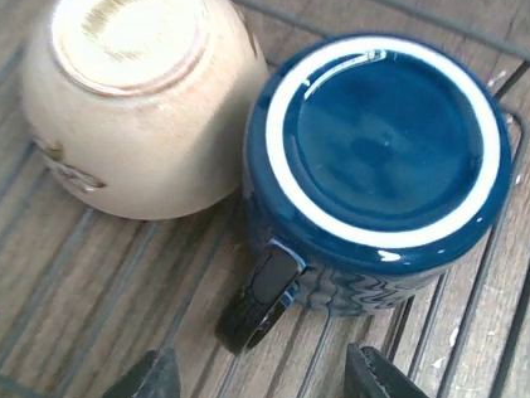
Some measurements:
| the glossy dark blue ceramic mug lateral side vs the fingertips | Right |
| jaw tips to the glossy dark blue ceramic mug forward along the approach axis | 7 centimetres |
